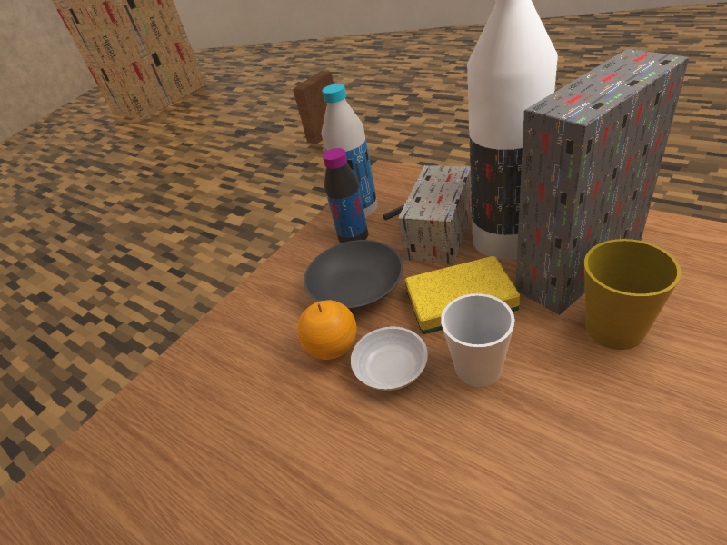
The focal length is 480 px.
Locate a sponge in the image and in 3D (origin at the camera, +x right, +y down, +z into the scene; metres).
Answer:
(455,284), at (0.107, 0.014, 0.557)

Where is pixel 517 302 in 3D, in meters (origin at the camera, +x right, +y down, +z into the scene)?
(0.172, 0.034, 0.535)

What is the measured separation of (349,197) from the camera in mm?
636

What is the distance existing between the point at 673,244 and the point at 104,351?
1533 millimetres

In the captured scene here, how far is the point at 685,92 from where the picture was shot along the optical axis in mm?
2093

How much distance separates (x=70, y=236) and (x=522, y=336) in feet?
7.039

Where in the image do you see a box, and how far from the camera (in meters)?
(436, 214), 0.589 meters

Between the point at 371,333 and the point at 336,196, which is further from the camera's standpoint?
the point at 336,196

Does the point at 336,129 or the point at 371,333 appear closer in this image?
the point at 371,333

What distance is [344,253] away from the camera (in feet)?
2.124

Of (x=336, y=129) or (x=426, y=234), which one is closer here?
(x=426, y=234)

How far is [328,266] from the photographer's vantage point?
0.639 meters

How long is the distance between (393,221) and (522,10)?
1.092ft

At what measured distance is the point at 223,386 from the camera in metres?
0.537

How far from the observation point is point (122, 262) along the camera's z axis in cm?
186.8

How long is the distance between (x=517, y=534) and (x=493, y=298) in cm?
20.0

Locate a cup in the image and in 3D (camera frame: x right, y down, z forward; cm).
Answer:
(478, 328), at (11.8, 5.7, 49.2)

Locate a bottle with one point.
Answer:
(343,197)

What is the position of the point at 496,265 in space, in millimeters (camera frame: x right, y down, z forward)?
(158, -8, 568)

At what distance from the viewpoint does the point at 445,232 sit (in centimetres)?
58.8

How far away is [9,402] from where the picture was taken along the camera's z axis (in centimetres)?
141.6
